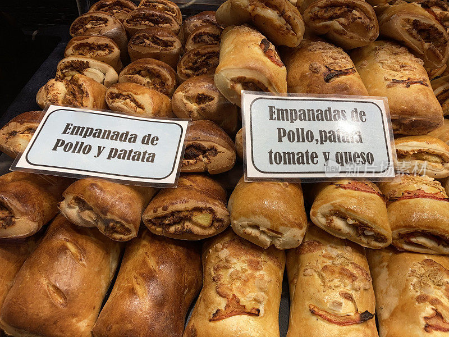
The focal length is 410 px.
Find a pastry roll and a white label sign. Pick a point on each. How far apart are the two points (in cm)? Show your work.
Pastry roll: pixel (106, 206), depth ≈ 31.2 cm
White label sign: pixel (105, 146), depth ≈ 33.5 cm
Difference across the image ≈ 4.7 cm
Depth difference = 33.5 - 31.2 = 2.3 cm
Straight-line distance = sqrt(difference across the image^2 + depth difference^2) = sqrt(4.7^2 + 2.3^2) = 5.2 cm
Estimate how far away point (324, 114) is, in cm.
34.6
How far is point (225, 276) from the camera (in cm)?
31.7
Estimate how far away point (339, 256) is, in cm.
32.6
